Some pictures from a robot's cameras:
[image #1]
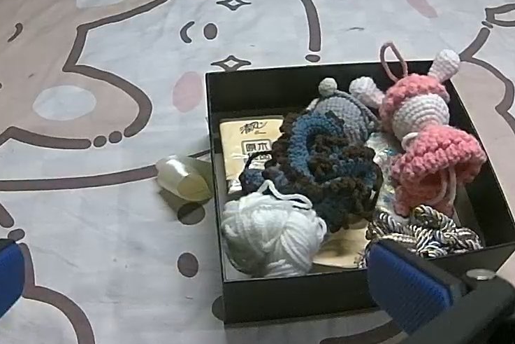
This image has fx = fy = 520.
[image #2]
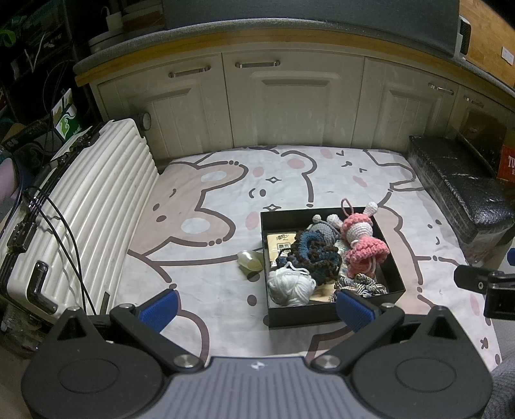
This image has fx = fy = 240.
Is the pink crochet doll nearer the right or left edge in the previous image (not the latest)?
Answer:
Right
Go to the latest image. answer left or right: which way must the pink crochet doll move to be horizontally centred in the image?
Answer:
Left
